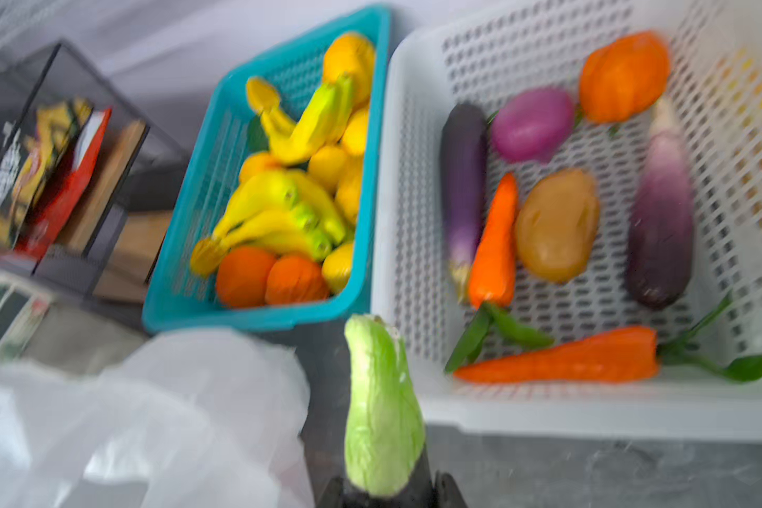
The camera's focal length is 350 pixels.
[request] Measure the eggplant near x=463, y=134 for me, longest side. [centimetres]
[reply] 19.1
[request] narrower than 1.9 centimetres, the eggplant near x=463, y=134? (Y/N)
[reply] N
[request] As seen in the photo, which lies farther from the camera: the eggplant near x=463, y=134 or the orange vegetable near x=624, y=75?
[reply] eggplant
